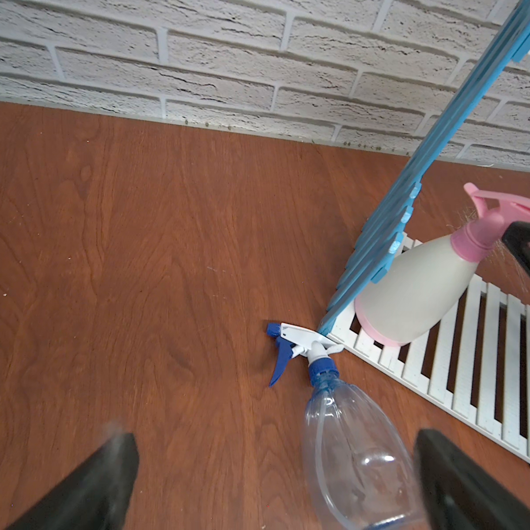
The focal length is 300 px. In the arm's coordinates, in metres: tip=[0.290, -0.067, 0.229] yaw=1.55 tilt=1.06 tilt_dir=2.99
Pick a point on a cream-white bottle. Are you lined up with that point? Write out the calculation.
Cream-white bottle: pixel (411, 285)
Going straight down, the gripper lands at: (224, 468)
Offset right in the image ≈ 0.163 m
Offset up in the image ≈ 0.142 m
Image right, in the arm's axes = (cos(yaw), sin(yaw)) = (cos(1.55), sin(1.55)) = (0.021, 1.000)
Image up, in the arm's axes = (-sin(yaw), cos(yaw)) = (-1.000, 0.021)
Move = offset right × image right + offset up × image up = 0.163 × (0.021, 1.000) + 0.142 × (-1.000, 0.021) = (-0.139, 0.166) m
Target = tip + move = (0.290, -0.067) + (-0.139, 0.166) = (0.151, 0.099) m
Distance to move = √((-0.139)² + 0.166²) = 0.217 m
Lined up (within 0.02 m)? 0.217 ≥ 0.02, so no
